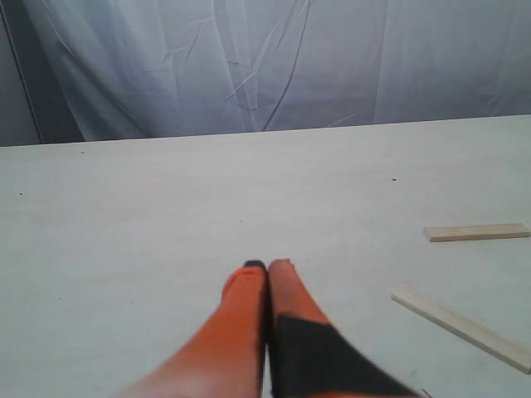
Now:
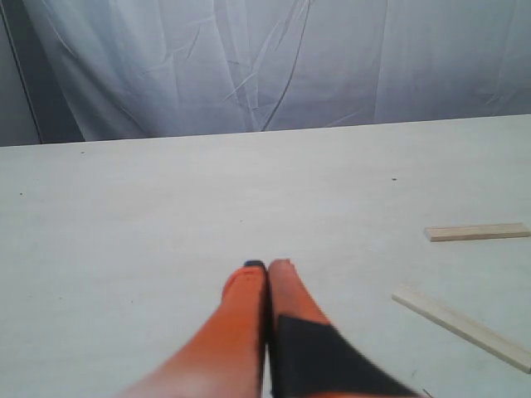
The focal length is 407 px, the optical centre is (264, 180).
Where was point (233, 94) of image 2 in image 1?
[233, 94]
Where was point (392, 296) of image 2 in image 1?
[391, 296]
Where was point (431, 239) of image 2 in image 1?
[430, 239]
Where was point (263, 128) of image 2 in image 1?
[263, 129]
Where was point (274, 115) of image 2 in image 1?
[274, 115]
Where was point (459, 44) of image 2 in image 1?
[459, 45]
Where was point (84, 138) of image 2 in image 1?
[84, 138]
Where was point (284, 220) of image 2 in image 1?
[284, 220]
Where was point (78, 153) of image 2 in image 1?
[77, 153]
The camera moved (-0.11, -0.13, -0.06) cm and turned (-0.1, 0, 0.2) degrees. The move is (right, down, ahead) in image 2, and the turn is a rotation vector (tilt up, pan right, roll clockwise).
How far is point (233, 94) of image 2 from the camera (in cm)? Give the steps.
Same point in image 1: (233, 94)
Lens distortion: small
Without the rotation = (233, 94) rotated by (0.1, 0, -0.2) degrees = (233, 93)
Shift in y = 93 - 94 = -1 px, too small to triangulate
Depth: about 79.6 cm
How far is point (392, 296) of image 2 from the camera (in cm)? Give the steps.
Same point in image 1: (391, 296)
Lens distortion: small
Without the rotation = (391, 296) rotated by (0.1, 0, -0.2) degrees = (391, 295)
Shift in x = 391 - 392 = -1 px, too small to triangulate
Depth: about 36.5 cm
